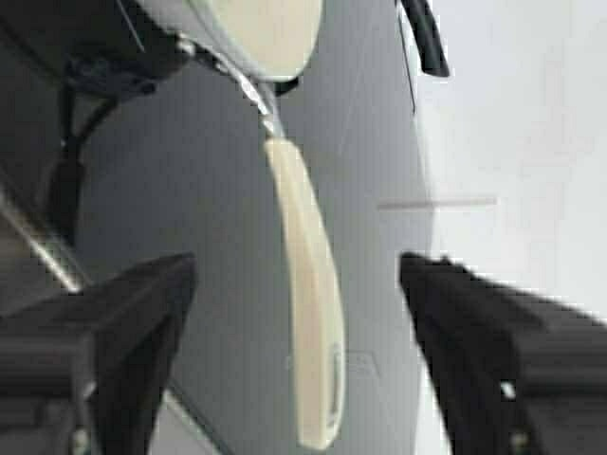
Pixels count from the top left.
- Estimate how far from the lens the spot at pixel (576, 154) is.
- roughly 0.898 m
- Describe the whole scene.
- Two dark gripper fingers reach in from the lower left and right, on either side of a cream handle. The handle runs up to a metal connector and a rounded cream and dark object at the top, resting over a grey surface. Black cord-like parts are at the upper left, another black piece is at the top right, and a white area fills the right side.
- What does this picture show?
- It shows a close view, between two dark gripper fingers, of a long cream handle joined by a metal piece to a rounded pan-like object on a grey surface.
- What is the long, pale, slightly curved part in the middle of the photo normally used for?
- It is a handle, used for holding and lifting the item it is attached to.
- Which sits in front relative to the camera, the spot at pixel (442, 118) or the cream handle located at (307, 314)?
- the cream handle located at (307, 314)
